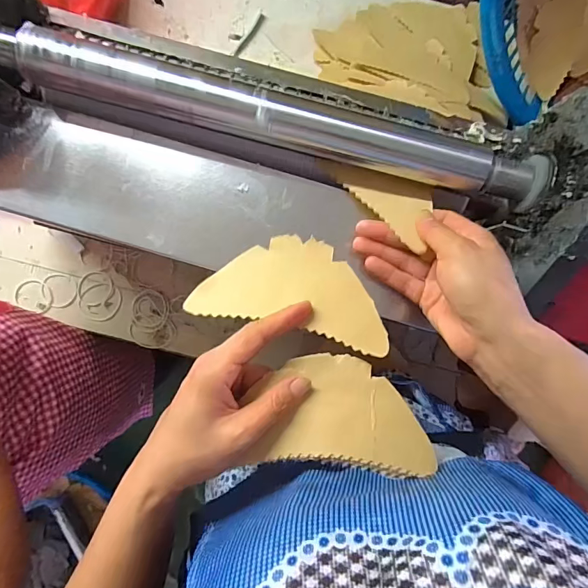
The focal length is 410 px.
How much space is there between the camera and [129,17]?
1.756 ft

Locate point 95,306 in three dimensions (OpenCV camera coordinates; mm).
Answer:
(-262, 17, 543)

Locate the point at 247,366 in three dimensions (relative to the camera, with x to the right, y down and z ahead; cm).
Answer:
(-3.5, 5.5, 31.1)

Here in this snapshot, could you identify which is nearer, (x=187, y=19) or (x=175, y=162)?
(x=175, y=162)

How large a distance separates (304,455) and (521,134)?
1.191ft

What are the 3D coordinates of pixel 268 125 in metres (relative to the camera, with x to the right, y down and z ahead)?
(-0.020, -0.132, 0.320)

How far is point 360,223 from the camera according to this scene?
0.337 m

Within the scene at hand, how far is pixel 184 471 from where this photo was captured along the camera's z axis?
0.263 metres

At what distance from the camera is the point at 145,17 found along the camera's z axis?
53.4 centimetres

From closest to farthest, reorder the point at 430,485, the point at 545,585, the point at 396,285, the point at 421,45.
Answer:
1. the point at 545,585
2. the point at 430,485
3. the point at 396,285
4. the point at 421,45

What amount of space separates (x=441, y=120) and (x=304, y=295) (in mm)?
241

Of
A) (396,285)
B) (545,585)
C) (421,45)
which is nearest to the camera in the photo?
(545,585)

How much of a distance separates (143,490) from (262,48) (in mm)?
524

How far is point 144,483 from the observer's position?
0.268 m

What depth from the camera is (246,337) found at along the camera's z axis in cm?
27.9

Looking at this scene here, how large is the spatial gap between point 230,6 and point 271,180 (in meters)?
0.337

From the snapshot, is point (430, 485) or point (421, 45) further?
point (421, 45)

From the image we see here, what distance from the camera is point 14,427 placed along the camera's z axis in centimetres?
40.6

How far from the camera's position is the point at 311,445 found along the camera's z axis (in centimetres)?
29.4

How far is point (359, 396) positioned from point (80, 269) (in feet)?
1.391

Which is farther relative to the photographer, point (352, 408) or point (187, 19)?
point (187, 19)

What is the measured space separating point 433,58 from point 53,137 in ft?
1.485

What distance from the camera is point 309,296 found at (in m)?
0.313
